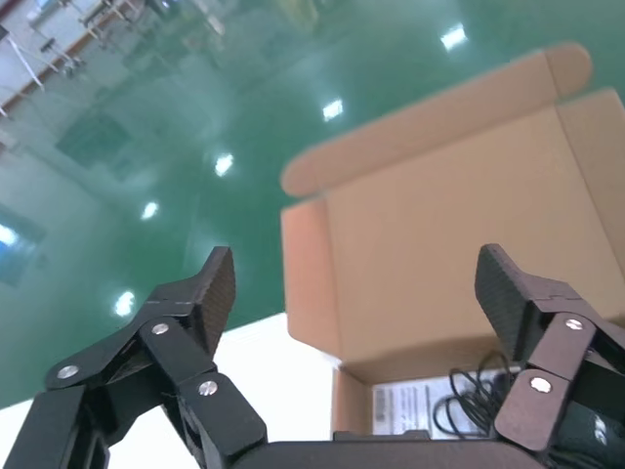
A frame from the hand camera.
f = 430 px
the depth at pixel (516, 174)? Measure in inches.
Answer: 13.1 inches
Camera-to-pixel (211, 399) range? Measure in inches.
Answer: 3.2 inches
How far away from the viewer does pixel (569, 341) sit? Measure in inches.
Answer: 3.7 inches
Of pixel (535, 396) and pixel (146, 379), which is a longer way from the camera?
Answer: Pixel (146, 379)
